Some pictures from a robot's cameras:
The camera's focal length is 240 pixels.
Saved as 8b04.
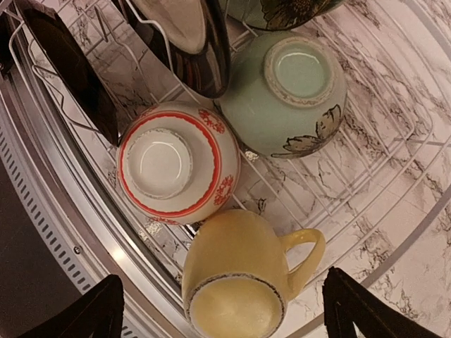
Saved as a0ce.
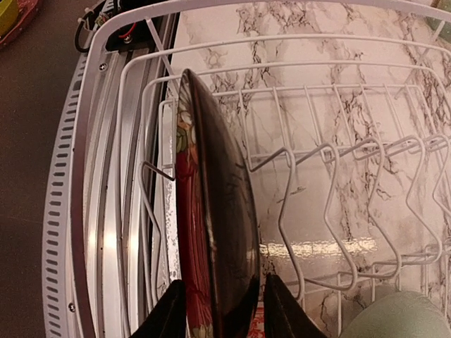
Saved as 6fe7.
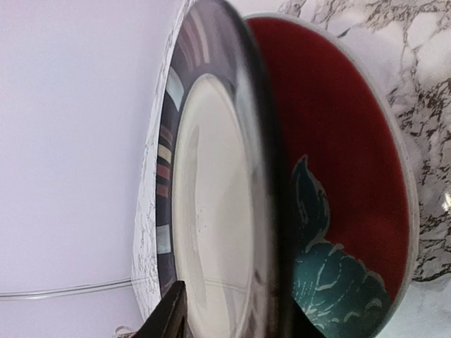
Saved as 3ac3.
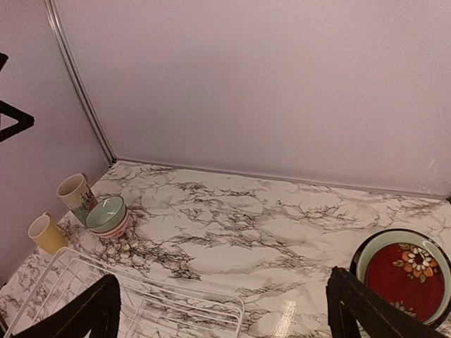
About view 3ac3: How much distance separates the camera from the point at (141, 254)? 523 mm.
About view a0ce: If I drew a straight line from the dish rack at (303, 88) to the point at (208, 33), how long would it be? 129 mm.
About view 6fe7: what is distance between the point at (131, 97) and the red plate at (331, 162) 347 mm.
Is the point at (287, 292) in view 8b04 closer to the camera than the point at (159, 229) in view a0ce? Yes.
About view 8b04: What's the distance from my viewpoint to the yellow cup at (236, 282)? 115 mm.
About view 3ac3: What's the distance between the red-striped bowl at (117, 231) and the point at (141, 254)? 83 mm.
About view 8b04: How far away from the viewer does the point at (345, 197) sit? 235 mm.
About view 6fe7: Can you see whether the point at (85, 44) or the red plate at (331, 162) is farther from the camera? The point at (85, 44).
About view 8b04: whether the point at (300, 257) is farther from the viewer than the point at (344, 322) Yes.
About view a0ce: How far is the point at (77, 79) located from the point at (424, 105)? 431 mm.
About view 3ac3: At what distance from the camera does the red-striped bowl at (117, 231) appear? 541 mm.
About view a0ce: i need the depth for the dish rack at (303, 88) 226 mm.
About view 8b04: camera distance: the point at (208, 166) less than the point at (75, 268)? Yes.
